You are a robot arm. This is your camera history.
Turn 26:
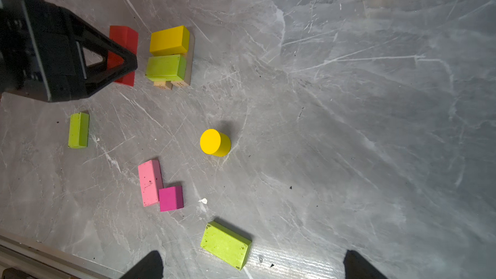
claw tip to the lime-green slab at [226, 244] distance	14.5 centimeters
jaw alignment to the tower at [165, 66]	left: 12.3 centimeters and up: 7.3 centimeters
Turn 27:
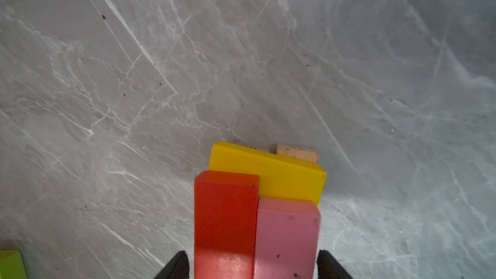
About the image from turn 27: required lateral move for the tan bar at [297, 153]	right
